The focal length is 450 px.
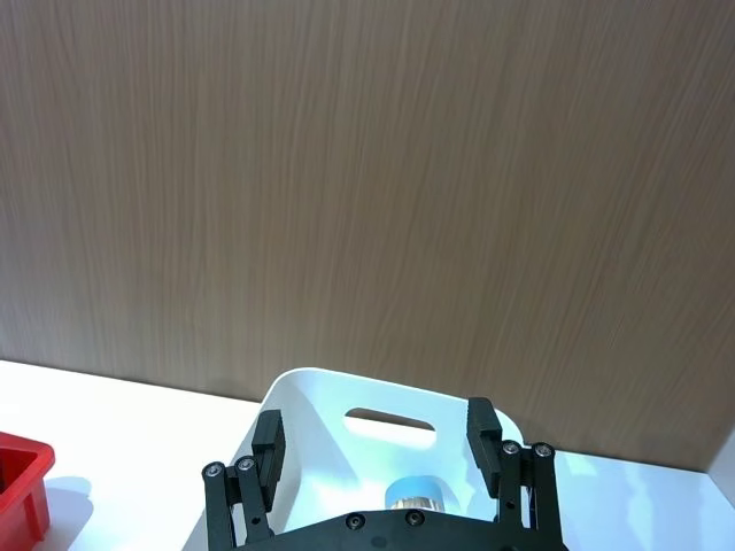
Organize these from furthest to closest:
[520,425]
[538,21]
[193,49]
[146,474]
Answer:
[520,425]
[146,474]
[193,49]
[538,21]

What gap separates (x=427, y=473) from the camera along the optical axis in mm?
386

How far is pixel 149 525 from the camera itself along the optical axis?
13.85 inches

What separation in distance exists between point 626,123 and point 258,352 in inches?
15.27

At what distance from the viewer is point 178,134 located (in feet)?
1.242

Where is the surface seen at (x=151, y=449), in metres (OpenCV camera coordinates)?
(-0.199, 0.161, 0.417)

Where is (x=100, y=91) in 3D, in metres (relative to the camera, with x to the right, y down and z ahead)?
(-0.218, -0.152, 0.368)

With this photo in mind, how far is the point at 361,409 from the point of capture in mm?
484

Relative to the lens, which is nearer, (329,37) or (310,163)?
(329,37)

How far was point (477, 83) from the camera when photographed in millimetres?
342

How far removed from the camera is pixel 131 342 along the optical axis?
1.559 feet

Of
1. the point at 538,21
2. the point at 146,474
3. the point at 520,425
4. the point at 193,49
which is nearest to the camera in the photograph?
the point at 538,21

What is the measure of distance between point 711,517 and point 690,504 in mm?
18

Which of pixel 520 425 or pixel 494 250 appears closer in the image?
pixel 494 250

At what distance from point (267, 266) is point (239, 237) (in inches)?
1.46

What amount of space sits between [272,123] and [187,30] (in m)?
0.091

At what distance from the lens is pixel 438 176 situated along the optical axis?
37.5 centimetres

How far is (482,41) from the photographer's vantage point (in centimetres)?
33.0

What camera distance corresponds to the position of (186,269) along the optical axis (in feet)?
1.418

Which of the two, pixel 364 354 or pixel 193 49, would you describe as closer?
pixel 193 49

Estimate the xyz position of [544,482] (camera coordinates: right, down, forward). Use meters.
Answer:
(0.051, 0.059, 0.129)

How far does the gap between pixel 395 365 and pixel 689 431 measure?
0.311 meters

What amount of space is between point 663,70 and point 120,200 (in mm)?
454
